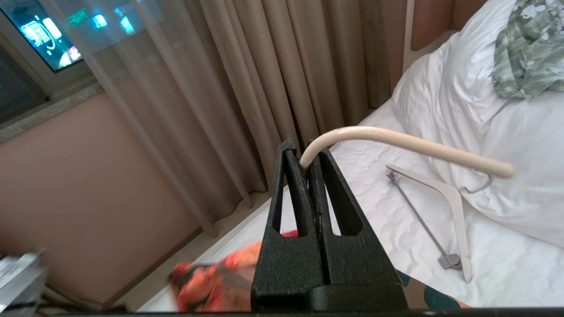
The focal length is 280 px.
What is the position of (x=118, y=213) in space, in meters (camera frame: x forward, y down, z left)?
(1.518, 0.290, 0.885)

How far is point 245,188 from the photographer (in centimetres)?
188.7

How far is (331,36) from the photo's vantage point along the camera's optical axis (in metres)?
1.791

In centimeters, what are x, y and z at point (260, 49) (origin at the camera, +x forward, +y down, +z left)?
(149.4, -58.0, 11.7)

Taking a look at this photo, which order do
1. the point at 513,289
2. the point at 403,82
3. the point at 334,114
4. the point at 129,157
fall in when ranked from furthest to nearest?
the point at 334,114, the point at 129,157, the point at 403,82, the point at 513,289

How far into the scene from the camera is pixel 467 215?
85.1 centimetres

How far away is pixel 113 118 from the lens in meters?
1.337

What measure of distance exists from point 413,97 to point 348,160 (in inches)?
13.92

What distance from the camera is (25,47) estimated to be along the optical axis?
3.666 ft

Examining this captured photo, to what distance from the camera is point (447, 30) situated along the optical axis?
4.597 feet

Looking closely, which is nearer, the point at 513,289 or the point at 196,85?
the point at 513,289

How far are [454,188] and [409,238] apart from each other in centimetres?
20.8

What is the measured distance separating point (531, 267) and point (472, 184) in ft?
0.814

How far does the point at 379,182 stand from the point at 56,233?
59.54 inches

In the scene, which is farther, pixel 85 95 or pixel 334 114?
pixel 334 114

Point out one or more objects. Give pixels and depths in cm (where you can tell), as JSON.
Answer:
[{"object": "thicker grey-white hanger", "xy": [456, 205]}, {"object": "pillow", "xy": [506, 131], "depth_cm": 75.7}]

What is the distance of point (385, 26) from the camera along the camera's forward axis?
6.042ft

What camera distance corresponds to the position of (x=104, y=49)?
1.190m
